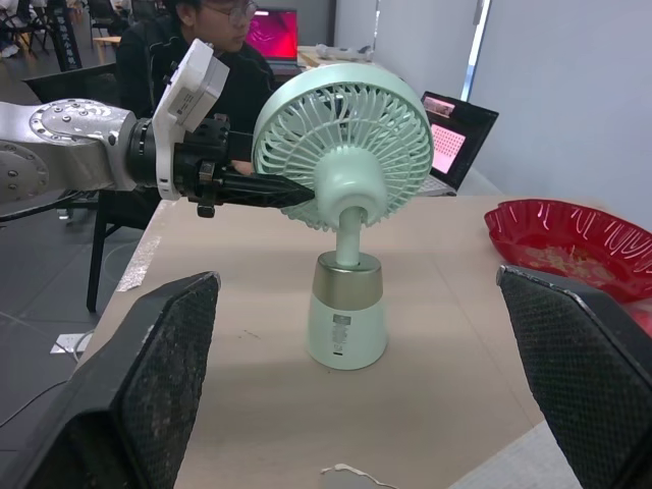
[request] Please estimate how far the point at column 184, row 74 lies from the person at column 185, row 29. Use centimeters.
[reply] The point at column 184, row 74 and the person at column 185, row 29 are 80.3 centimetres apart.
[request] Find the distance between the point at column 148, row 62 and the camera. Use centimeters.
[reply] The distance between the lens and the point at column 148, row 62 is 93.0 centimetres.
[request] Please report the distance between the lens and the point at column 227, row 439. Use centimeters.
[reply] The point at column 227, row 439 is at a depth of 30.2 centimetres.
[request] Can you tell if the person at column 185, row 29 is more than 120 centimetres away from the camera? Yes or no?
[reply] no
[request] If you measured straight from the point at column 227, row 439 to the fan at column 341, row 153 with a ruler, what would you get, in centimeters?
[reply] The distance of the point at column 227, row 439 from the fan at column 341, row 153 is about 23.3 centimetres.
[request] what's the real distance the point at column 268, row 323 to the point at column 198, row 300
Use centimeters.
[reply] The vector from the point at column 268, row 323 to the point at column 198, row 300 has a length of 33.4 centimetres.
